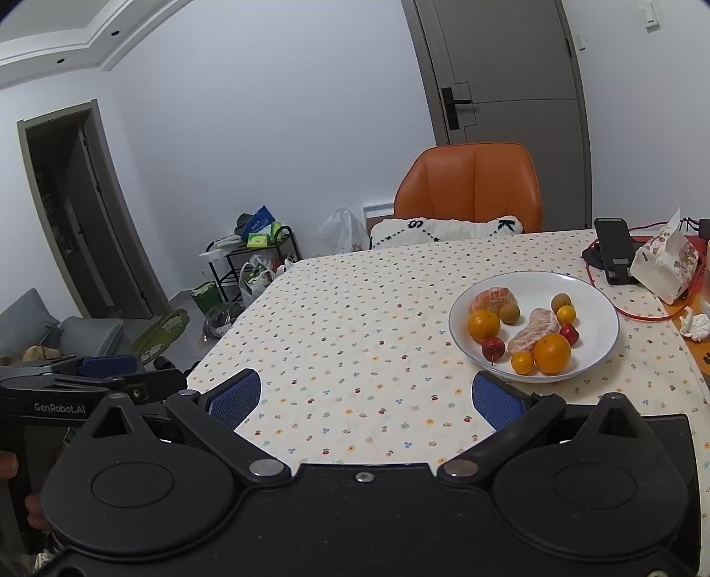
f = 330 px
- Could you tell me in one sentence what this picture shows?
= A black gripper device is in front of a table with a small-patterned cloth, which holds a white dish of assorted fruit and a black phone, with a chair, a grey door and a small cluttered cart in the room behind.
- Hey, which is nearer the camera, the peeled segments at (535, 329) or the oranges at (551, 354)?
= oranges
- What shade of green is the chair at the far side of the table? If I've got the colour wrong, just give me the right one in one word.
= Orange
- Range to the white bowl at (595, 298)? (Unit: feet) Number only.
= 1.1
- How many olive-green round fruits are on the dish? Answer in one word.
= Two
